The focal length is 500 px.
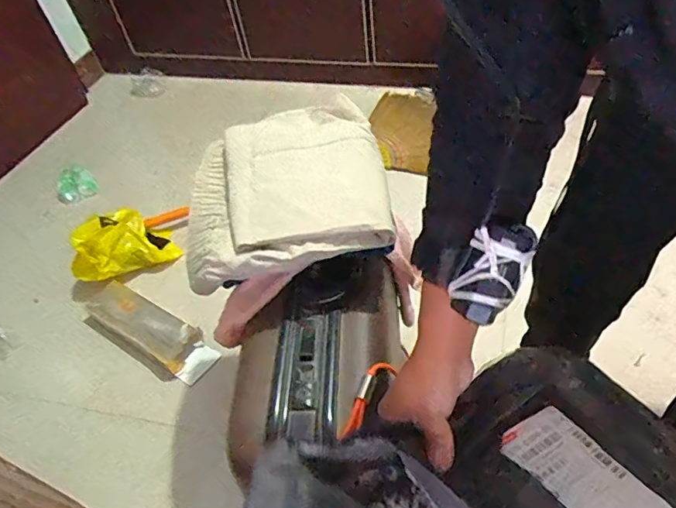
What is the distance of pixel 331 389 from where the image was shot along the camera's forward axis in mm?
548

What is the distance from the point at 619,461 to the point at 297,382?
0.32 metres

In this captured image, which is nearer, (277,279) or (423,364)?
(423,364)

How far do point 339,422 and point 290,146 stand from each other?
0.35 meters

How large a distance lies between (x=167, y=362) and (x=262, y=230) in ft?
1.98

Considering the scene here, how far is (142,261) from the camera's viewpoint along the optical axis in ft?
4.11

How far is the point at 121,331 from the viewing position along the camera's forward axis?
3.653ft

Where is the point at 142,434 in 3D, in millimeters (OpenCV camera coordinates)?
(-383, 357, 1001)

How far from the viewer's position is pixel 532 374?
44.6cm

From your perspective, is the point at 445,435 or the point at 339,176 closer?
the point at 445,435

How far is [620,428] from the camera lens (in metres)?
0.41

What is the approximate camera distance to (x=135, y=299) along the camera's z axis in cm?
117.7

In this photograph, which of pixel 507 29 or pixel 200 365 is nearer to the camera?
pixel 507 29

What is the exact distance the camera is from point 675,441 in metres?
0.41

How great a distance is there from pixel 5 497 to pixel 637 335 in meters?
1.06

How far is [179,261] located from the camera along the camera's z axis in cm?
125.6

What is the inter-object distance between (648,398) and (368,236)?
734 millimetres

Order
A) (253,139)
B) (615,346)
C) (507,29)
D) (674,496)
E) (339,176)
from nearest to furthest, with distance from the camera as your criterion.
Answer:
(507,29)
(674,496)
(339,176)
(253,139)
(615,346)

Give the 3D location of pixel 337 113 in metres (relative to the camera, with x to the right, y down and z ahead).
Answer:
(0.000, -0.193, 0.704)

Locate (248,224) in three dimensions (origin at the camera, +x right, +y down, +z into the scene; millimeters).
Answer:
(-100, -33, 580)

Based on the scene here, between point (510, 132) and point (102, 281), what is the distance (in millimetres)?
1066

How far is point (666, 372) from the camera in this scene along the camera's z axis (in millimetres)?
939

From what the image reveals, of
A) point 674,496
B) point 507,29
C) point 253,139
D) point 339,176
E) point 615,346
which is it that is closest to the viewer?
point 507,29
